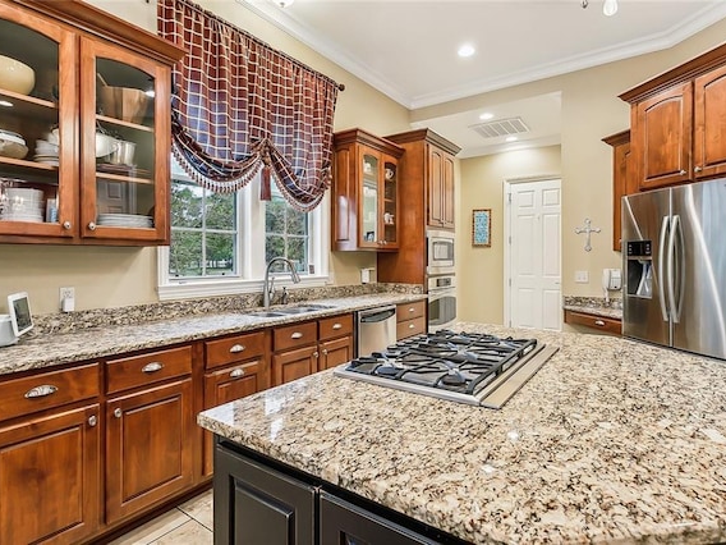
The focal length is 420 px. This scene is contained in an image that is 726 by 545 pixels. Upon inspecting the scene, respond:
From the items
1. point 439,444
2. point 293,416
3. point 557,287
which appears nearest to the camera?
point 439,444

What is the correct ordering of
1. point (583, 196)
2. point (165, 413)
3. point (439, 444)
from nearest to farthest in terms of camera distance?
point (439, 444) → point (165, 413) → point (583, 196)

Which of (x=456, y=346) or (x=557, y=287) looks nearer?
(x=456, y=346)

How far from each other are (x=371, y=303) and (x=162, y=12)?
2.45m

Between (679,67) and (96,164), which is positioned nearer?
(96,164)

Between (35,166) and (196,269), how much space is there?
3.90ft

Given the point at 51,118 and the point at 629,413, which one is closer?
the point at 629,413

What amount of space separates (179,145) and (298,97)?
1.27 meters

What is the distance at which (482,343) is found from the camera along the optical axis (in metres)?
1.66

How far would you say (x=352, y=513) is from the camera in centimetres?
77

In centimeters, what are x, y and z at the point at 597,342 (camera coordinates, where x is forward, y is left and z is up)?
(190, -105, -31)

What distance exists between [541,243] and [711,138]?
3184 mm

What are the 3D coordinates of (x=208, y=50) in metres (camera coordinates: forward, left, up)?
(2.75, 1.02, 1.47)

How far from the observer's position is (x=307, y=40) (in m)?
3.63

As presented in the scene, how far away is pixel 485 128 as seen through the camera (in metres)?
5.38

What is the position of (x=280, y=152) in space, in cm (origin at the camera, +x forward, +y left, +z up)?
(330, 65, 95)

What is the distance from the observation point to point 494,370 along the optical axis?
1258 mm

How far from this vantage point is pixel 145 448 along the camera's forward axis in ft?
6.36

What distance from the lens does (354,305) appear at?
11.1ft

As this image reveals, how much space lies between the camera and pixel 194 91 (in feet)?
8.68

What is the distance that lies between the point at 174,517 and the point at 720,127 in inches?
152

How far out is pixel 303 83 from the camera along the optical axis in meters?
3.53

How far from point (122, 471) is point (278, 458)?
145 centimetres
